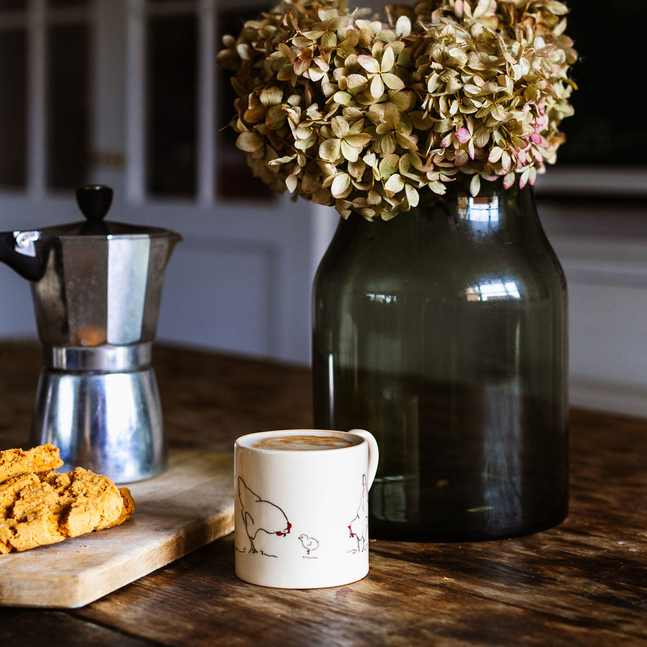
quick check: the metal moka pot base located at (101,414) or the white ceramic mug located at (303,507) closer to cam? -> the white ceramic mug
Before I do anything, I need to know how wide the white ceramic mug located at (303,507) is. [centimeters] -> 7.9 centimeters
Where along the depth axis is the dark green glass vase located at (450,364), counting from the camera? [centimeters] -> 86.4 centimeters
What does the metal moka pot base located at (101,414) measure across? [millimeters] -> 102 millimeters
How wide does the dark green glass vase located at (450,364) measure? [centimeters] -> 16.5 centimeters
